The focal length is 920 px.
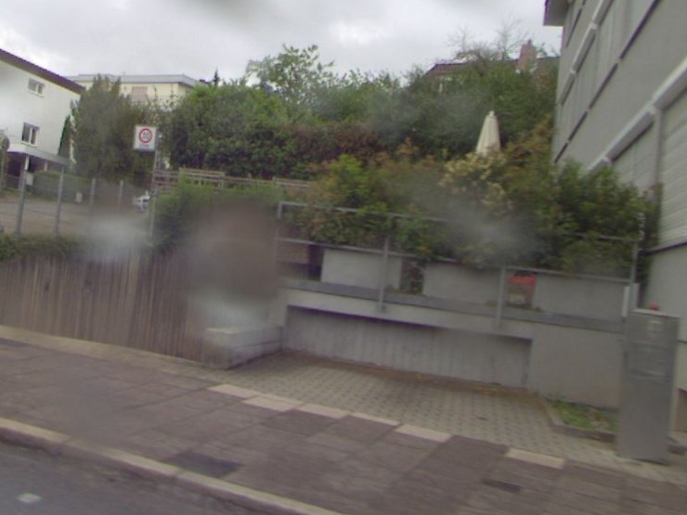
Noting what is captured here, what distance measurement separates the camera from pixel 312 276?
41.1 feet

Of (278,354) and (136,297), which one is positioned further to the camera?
(136,297)

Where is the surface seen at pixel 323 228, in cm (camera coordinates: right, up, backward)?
(-28, 35, -1166)

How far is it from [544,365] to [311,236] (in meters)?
3.14

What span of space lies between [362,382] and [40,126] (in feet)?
164

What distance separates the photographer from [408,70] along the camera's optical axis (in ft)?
107

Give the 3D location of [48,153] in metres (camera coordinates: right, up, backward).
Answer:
(-16.28, 5.53, -48.77)

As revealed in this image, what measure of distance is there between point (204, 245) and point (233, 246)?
738 millimetres

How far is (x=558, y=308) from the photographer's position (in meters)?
11.6

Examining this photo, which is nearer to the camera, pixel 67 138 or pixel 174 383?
pixel 174 383

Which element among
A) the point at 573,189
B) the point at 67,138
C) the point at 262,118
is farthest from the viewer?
the point at 67,138

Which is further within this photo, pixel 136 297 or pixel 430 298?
pixel 136 297

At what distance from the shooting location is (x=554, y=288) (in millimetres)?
11597

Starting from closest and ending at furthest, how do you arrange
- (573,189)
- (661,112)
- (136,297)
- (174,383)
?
(174,383)
(573,189)
(661,112)
(136,297)

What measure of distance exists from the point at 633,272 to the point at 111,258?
428 inches

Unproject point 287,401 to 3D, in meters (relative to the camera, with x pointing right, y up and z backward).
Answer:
(-0.50, -1.19, -8.05)

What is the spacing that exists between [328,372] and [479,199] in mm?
2795

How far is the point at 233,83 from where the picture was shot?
35.6 metres

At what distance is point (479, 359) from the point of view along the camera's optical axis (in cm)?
1196

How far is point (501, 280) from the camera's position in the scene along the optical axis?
11.7 m

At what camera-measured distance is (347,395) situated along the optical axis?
352 inches

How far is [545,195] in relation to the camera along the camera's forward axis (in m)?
11.2

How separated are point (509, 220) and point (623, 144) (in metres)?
3.98
